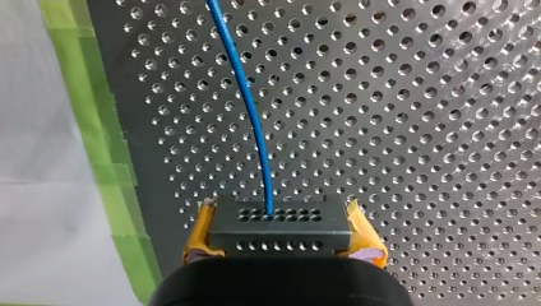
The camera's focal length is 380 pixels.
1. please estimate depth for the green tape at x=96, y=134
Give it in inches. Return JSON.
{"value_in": 14.1}
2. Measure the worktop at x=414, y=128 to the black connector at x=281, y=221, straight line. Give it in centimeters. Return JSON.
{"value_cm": 24.0}
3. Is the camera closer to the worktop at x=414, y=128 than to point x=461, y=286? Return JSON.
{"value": true}
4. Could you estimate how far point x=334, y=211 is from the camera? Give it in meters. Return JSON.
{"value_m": 0.117}
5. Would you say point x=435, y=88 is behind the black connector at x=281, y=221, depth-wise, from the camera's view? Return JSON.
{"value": true}
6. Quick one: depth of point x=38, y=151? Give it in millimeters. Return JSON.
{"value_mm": 383}
